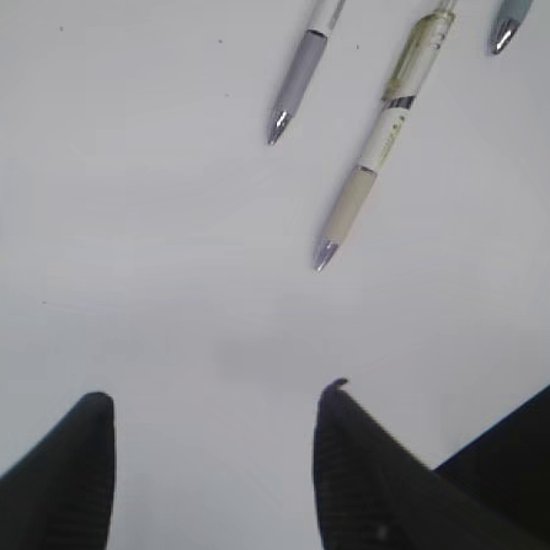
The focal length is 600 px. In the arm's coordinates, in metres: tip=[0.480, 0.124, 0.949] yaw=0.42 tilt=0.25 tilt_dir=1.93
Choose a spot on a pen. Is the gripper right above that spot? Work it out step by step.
Pen: pixel (427, 37)
Spot straight below the gripper: (205, 292)
Offset right in the picture ~ 0.106 m
Offset up in the picture ~ 0.125 m
Picture right, in the arm's axes = (cos(yaw), sin(yaw)) = (cos(0.42), sin(0.42)) = (0.913, 0.408)
Picture up, in the arm's axes = (-sin(yaw), cos(yaw)) = (-0.408, 0.913)
Move = offset right * picture right + offset up * picture up = 0.106 * (0.913, 0.408) + 0.125 * (-0.408, 0.913) = (0.046, 0.157) m
Target = tip + move = (0.480, 0.124) + (0.046, 0.157) = (0.526, 0.281) m
Length of the move = sqrt(0.046**2 + 0.157**2) = 0.164 m
Lined up (within 0.02 m)? 0.164 >= 0.02, so no
